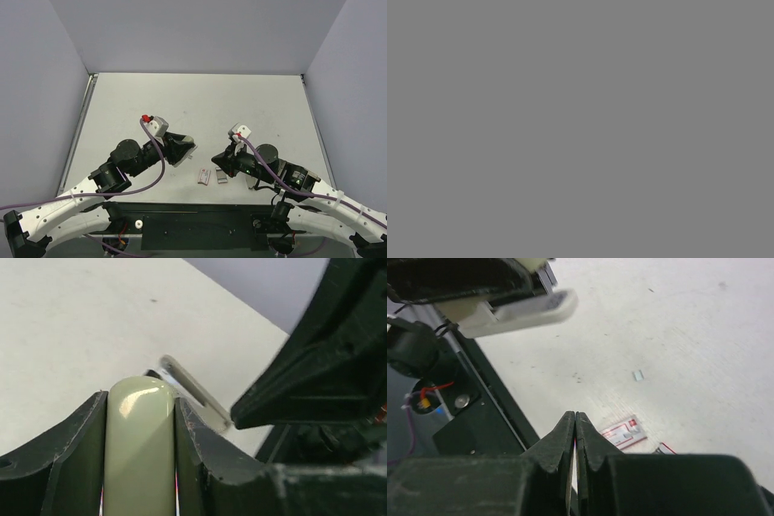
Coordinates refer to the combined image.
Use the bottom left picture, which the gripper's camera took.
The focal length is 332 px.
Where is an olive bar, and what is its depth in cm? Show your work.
Pixel: (139, 483)
Opposite edges: (104, 469), (174, 469)
Apparent size = 174 - 104 = 70 px
Real size: about 2.6 cm
Depth = focal length * real size / apparent size = 332 * 2.6 / 70 = 12.3 cm
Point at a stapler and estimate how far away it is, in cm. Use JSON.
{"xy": [195, 393], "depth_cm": 50.6}
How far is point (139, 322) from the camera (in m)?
0.607
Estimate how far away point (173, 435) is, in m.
0.126
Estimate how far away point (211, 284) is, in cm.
74.6
